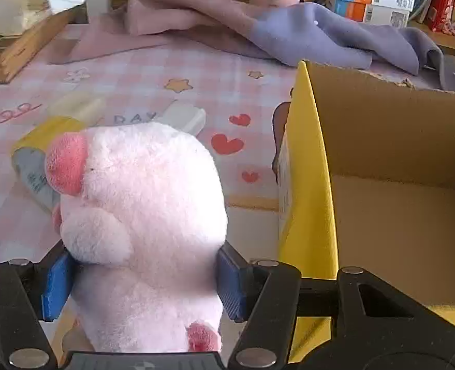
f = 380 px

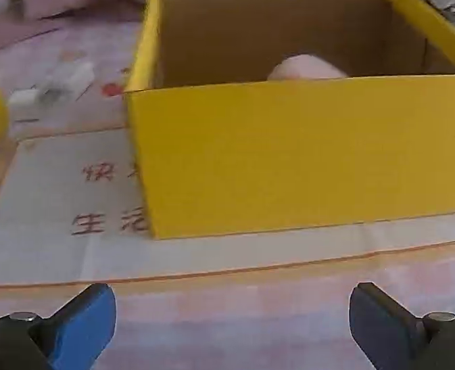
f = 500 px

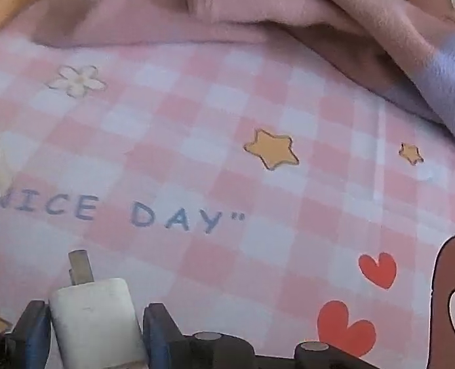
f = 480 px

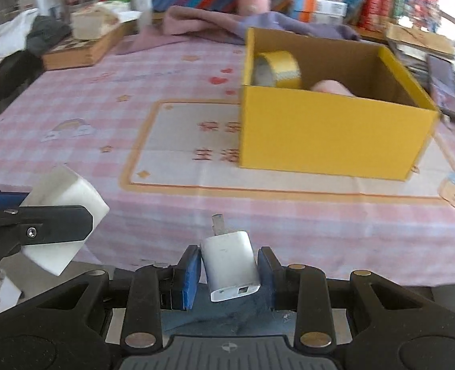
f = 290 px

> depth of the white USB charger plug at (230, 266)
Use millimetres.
128mm.
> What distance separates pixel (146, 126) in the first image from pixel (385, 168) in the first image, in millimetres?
307mm.
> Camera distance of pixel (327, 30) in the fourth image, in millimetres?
655mm.
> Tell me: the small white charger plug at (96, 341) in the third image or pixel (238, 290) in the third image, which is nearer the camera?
The small white charger plug at (96, 341) in the third image.
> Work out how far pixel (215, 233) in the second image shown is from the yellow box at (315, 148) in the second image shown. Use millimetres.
93mm.
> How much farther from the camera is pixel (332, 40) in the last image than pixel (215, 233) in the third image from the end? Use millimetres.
81mm.
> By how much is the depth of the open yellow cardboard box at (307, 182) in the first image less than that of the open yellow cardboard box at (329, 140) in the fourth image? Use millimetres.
91mm.
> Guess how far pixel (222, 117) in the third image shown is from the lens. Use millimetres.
323mm.
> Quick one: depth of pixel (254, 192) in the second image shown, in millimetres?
328mm.
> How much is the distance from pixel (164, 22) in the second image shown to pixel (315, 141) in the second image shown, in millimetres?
229mm.
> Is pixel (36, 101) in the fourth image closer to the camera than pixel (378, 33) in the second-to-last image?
No.
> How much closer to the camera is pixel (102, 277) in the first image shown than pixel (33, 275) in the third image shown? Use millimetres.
111mm.
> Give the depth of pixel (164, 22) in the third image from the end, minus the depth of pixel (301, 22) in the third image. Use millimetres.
103mm.
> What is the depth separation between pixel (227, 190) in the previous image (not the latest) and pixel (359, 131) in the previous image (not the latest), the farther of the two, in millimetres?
60mm.
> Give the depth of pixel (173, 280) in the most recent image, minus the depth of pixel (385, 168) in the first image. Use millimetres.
-271mm.
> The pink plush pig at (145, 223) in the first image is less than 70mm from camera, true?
No.
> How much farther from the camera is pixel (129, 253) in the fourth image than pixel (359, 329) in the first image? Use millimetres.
354mm.
